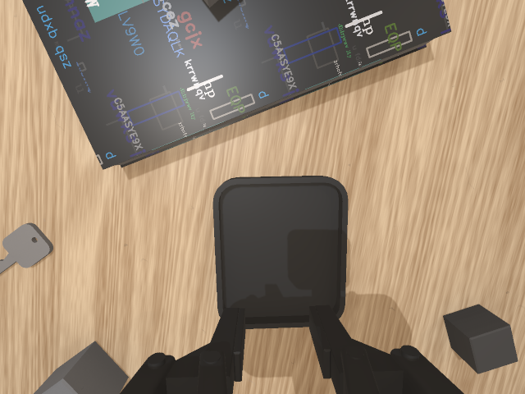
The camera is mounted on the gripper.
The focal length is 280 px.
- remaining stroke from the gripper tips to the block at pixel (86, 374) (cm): 7.2
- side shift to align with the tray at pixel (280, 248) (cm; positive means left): -0.9
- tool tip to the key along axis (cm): 9.1
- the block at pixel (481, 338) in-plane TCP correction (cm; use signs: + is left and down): [-14.2, 6.0]
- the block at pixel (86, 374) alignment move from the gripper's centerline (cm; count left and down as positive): [12.3, 8.4]
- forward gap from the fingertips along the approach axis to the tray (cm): 9.5
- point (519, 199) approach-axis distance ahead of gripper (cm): 10.1
